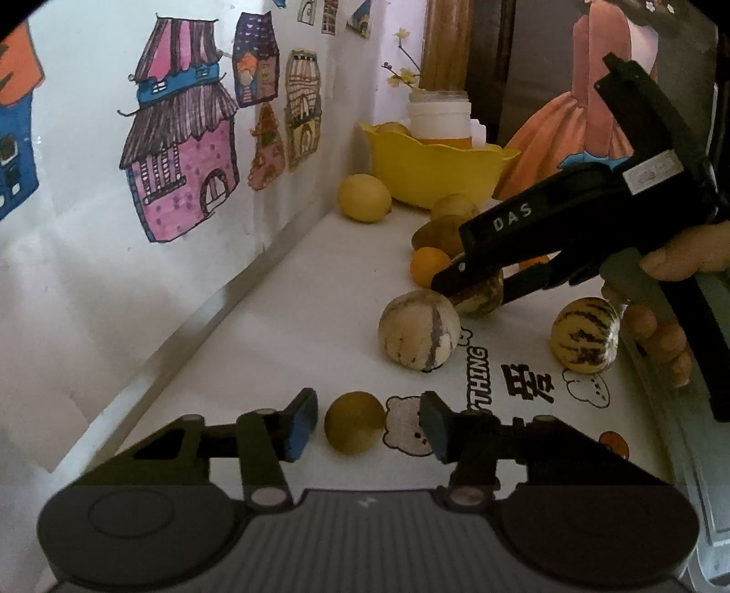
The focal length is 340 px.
is the small olive-brown round fruit at 355,428 thinner than 10 millimetres across
nope
Guess how far the small olive-brown round fruit at 355,428 is from the lens. [mm] Leave out the unit.
141
